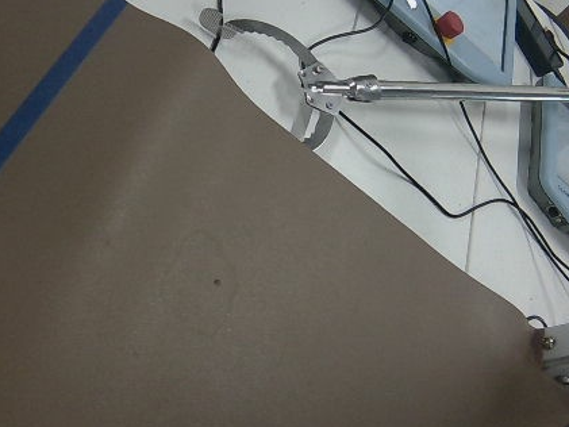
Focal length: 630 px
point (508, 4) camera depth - 33.5 in
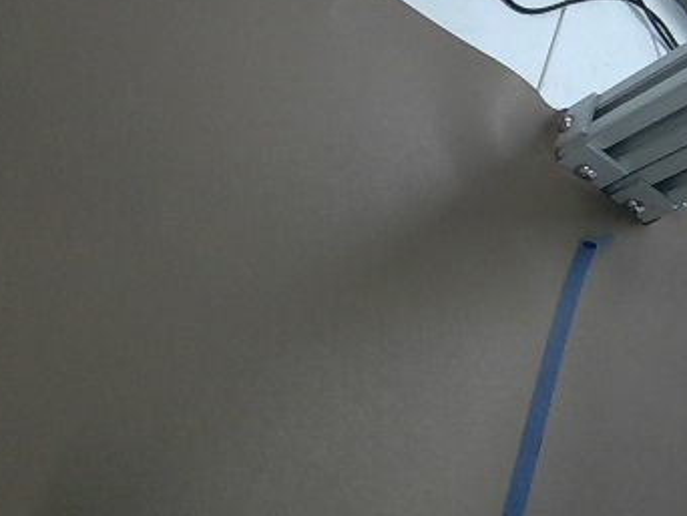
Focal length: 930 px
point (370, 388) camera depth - 14.3 in
